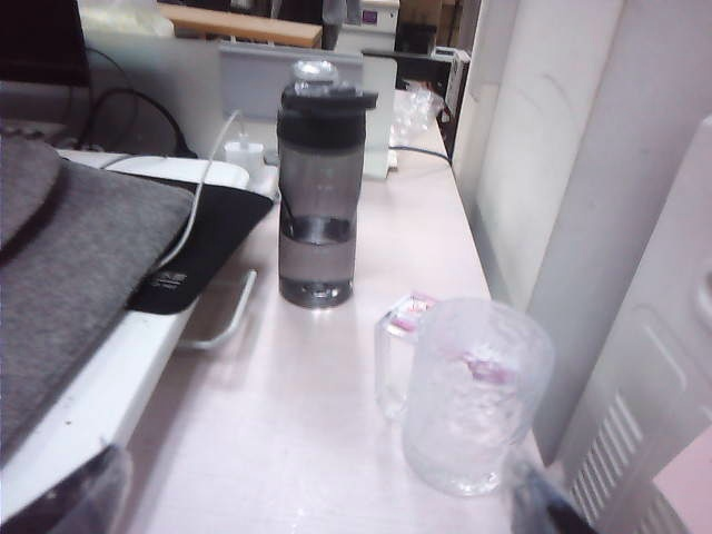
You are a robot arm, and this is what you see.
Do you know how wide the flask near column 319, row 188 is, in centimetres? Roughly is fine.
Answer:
7
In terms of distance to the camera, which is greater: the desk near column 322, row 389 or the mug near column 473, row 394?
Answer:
desk
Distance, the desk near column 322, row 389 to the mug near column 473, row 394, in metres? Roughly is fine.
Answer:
0.14
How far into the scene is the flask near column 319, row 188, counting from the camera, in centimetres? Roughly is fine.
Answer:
41
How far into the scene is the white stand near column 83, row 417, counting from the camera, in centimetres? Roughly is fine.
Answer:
27
